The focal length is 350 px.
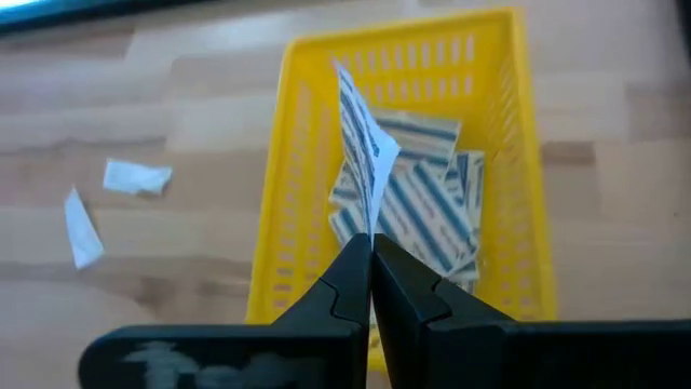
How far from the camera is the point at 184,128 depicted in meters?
0.261

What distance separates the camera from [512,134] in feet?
0.500

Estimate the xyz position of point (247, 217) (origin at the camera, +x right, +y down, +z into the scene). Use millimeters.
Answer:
(-61, 16, 222)

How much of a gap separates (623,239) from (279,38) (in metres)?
0.247

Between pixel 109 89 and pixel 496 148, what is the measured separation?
1.015 ft

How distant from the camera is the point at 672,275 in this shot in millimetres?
155

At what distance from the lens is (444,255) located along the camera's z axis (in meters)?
0.176

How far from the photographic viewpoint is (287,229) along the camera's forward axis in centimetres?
16.6

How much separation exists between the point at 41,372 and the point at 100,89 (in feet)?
0.720

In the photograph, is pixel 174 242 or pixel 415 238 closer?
pixel 415 238

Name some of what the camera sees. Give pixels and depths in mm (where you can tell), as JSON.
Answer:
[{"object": "yellow tray", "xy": [283, 205], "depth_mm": 164}, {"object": "striped strip", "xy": [364, 147]}]

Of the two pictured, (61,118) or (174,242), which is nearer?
(174,242)

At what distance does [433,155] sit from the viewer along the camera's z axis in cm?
19.7

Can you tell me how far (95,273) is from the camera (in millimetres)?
242

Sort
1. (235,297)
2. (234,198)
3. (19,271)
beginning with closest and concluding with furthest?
(235,297) < (234,198) < (19,271)

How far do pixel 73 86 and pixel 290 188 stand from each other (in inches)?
10.84

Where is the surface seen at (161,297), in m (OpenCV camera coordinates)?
(-0.116, 0.066, 0.222)

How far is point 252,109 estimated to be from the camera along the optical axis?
248 mm
